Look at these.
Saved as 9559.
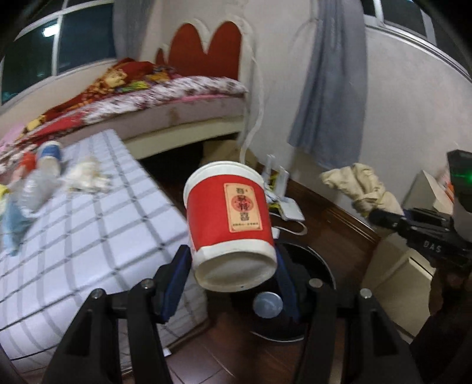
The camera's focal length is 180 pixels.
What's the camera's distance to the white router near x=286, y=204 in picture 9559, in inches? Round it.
About 32 inches.

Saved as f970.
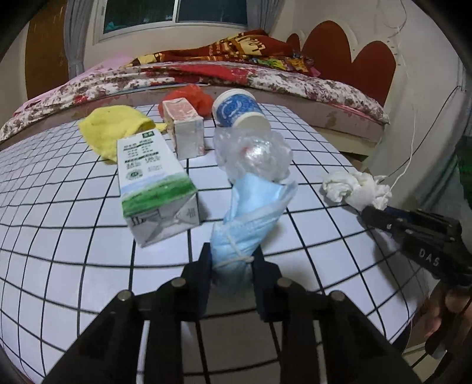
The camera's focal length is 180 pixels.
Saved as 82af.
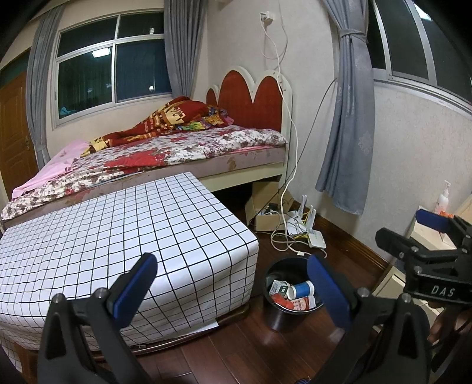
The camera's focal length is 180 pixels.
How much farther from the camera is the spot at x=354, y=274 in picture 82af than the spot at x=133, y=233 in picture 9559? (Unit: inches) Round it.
23 inches.

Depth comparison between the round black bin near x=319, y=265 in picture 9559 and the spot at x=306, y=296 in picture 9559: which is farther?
The round black bin near x=319, y=265 in picture 9559.

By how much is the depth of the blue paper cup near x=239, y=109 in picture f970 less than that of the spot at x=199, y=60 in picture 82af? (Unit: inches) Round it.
62 inches.

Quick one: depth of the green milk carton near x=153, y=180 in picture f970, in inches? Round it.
About 5 inches.

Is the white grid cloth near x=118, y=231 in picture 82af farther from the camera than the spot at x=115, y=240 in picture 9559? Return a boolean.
True

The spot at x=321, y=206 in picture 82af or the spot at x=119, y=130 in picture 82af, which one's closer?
The spot at x=321, y=206 in picture 82af.

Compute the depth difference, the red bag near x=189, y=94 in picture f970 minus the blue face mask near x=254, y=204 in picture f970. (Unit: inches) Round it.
About 6 inches.

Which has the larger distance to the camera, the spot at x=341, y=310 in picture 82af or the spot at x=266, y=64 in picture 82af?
The spot at x=266, y=64 in picture 82af.

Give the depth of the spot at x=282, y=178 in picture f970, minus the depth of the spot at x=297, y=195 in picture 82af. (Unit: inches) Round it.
-42 inches.

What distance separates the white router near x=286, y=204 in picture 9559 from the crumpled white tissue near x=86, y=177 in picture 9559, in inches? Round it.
About 31 inches.

